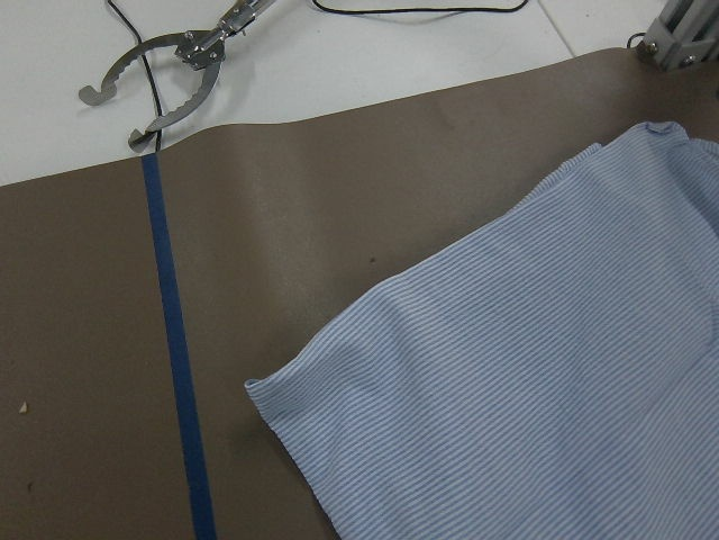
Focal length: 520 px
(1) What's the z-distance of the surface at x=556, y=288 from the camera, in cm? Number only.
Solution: 31.0
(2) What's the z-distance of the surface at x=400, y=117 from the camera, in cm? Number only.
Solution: 36.3
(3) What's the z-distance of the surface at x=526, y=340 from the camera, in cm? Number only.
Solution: 29.6
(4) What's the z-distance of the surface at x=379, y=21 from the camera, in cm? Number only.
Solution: 55.4
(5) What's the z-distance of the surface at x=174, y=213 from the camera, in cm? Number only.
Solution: 32.7
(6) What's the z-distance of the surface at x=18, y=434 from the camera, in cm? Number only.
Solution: 27.0
